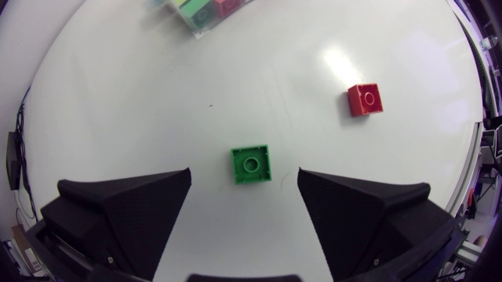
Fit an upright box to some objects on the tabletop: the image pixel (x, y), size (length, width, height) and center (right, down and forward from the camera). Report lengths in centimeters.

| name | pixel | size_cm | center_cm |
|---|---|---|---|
| red toy brick | [364, 99] | [3.5, 3.1, 2.2] | [12.4, -4.1, 16.1] |

